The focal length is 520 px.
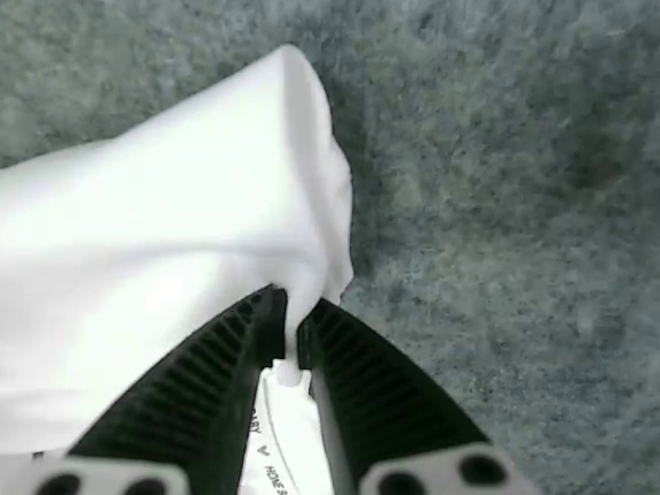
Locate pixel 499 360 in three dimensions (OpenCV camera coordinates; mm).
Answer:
(48, 32, 150)

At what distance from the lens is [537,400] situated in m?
0.160

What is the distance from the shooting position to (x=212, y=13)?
9.7 centimetres

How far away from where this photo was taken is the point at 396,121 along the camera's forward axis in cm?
10.9

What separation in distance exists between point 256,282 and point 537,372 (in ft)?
0.281

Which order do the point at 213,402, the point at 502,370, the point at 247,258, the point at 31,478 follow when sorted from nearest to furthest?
1. the point at 31,478
2. the point at 213,402
3. the point at 247,258
4. the point at 502,370

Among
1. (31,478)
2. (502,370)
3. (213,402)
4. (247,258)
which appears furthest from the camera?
(502,370)

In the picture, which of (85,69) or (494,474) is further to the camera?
(85,69)

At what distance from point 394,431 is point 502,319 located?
0.212ft

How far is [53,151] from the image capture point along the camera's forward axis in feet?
0.376

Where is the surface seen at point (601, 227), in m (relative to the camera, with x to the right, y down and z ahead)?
(0.063, -0.005, 0.122)

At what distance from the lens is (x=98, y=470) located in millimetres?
75

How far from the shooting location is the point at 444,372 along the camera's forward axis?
0.154 meters

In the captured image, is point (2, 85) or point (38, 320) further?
point (38, 320)

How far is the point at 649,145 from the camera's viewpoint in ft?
0.359

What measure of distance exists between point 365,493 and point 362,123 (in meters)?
0.070

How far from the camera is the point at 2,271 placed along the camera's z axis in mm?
126

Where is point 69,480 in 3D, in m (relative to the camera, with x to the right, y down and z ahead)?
(-0.036, 0.032, 0.073)

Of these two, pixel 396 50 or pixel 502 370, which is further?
pixel 502 370

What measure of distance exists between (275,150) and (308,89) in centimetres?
1.4

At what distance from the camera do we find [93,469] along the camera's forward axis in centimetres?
7.5

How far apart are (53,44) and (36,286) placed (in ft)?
0.195

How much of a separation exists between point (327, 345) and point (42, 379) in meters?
0.091
